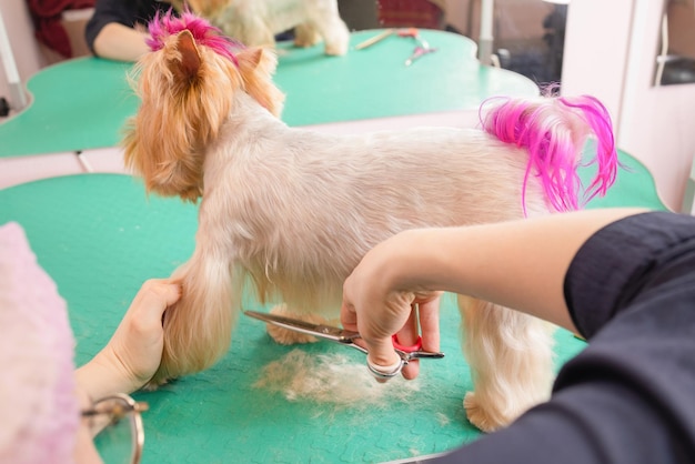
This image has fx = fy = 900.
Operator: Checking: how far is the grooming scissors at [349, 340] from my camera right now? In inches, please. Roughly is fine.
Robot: 28 in
